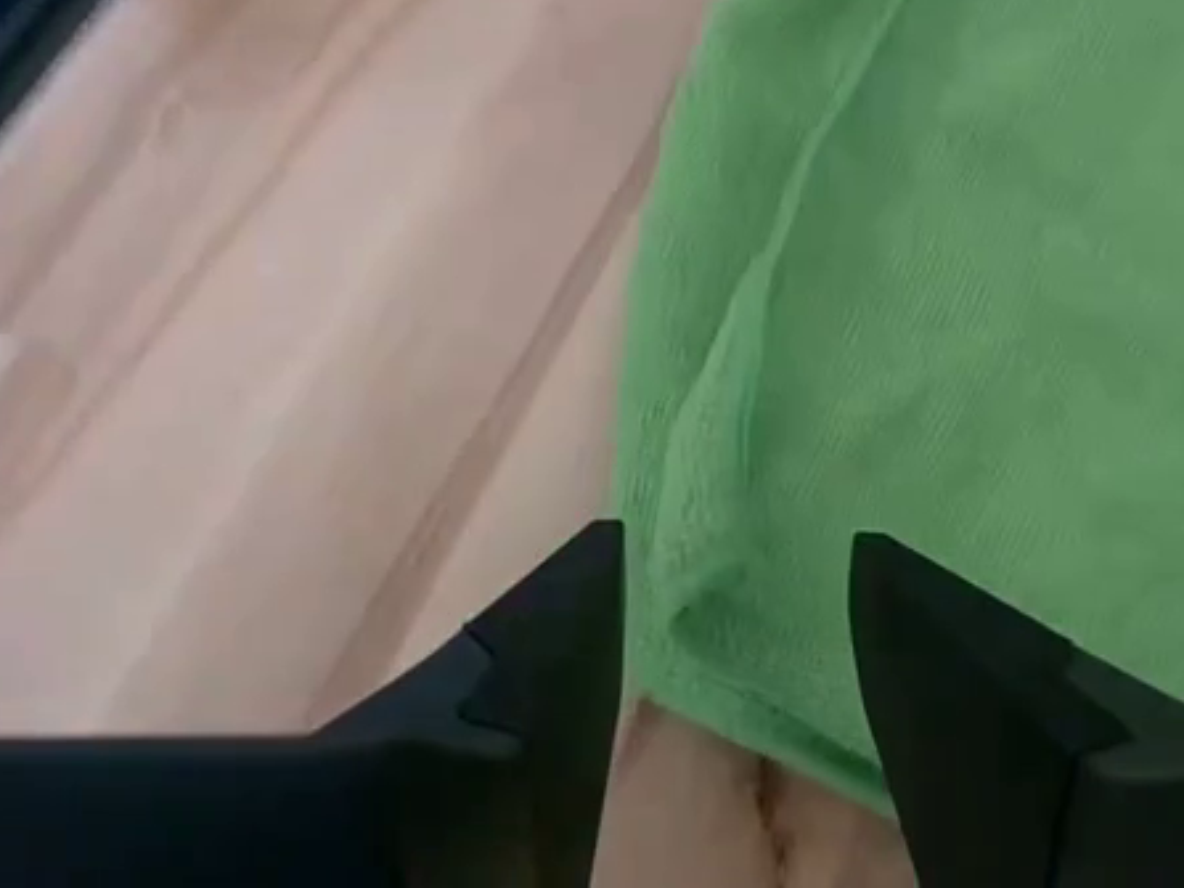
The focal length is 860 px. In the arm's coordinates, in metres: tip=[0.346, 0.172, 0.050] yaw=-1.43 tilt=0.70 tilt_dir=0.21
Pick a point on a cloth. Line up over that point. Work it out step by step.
Cloth: pixel (1068, 292)
Where the gripper would land: (734, 604)
Gap right in the picture ~ 0.071 m
Gap up in the picture ~ 0.064 m
Picture right, in the arm's axes = (cos(yaw), sin(yaw)) = (cos(-1.43), sin(-1.43)) = (0.140, -0.990)
Picture up, in the arm's axes = (-sin(yaw), cos(yaw)) = (0.990, 0.140)
Move = gap right * picture right + gap up * picture up = 0.071 * (0.140, -0.990) + 0.064 * (0.990, 0.140) = (0.073, -0.061) m
New position = tip + move = (0.346, 0.172) + (0.073, -0.061) = (0.419, 0.111) m
Length of the move = sqrt(0.073**2 + (-0.061)**2) = 0.095 m
Lined up already (within 0.02 m)? 0.095 >= 0.02, so no
